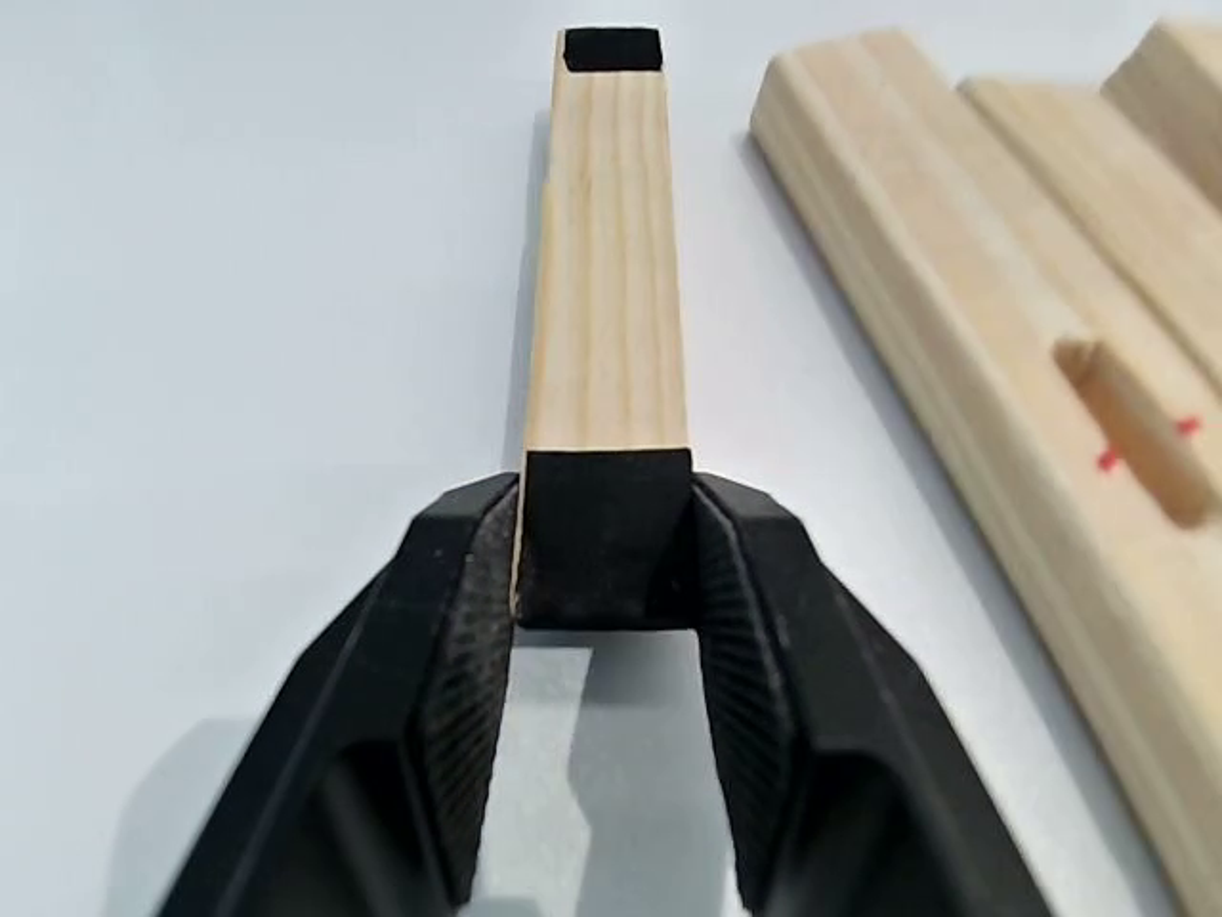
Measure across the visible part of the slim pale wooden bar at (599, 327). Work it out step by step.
Real size ≈ 2.8 cm
Opposite edges: (534, 326), (681, 329)
Size in pixels = √((681 − 534)² + (329 − 326)²) = 147 px
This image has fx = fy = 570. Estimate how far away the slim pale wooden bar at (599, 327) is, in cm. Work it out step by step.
Depth = focal length × real size / size in pixels = 570 × 2.8 / 147 = 10.9 cm
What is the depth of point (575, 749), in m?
0.094
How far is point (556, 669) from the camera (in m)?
0.100
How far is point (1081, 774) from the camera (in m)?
0.091
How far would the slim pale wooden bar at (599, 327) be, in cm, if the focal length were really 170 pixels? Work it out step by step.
Depth = focal length × real size / size in pixels = 170 × 2.8 / 147 = 3.2 cm
